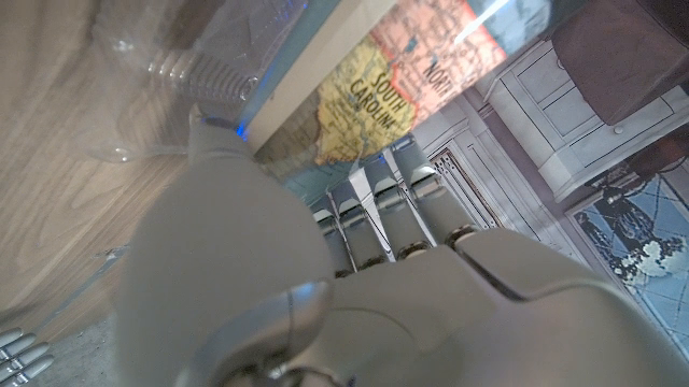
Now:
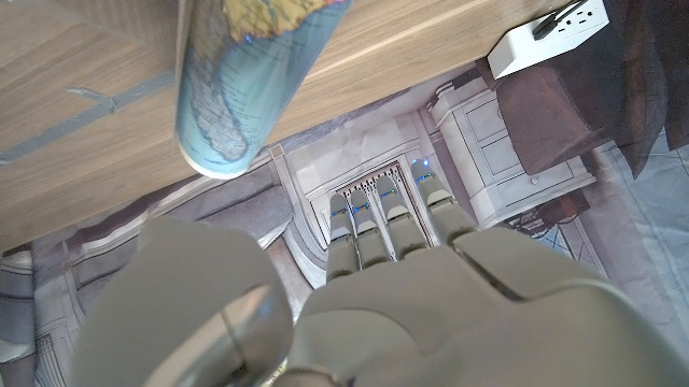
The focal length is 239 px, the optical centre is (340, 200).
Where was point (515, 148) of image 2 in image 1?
[586, 99]
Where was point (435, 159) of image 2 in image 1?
[489, 135]
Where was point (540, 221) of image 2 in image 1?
[635, 175]
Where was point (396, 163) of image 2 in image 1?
[446, 151]
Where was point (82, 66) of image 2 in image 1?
[175, 169]
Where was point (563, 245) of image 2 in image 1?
[671, 196]
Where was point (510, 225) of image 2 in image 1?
[594, 187]
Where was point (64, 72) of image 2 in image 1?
[163, 178]
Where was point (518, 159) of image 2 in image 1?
[592, 110]
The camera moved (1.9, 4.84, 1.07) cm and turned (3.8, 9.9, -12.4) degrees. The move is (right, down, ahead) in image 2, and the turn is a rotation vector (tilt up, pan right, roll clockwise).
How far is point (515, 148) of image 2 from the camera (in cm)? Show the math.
Same point in image 1: (586, 99)
Lens distortion: small, but non-square pixels can throw off triangulation
Estimated depth ≈ 44.5 cm
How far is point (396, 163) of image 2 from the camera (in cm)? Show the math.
Same point in image 1: (446, 151)
Lens distortion: small
Without the rotation = (446, 151) rotated by (-3.8, -9.9, 12.4) degrees = (405, 188)
Disparity in y = 188 − 163 = 25 px
Pixels from centre = 188 − 200 = -12 px
Depth = (focal length × move down − pixels from centre × move ahead) ÷ disparity = (239 × 4.84 − (-12) × 1.07) ÷ 25 = (1156.76 − (-12.84)) ÷ 25 = 1169.6 ÷ 25 = 46.8 cm
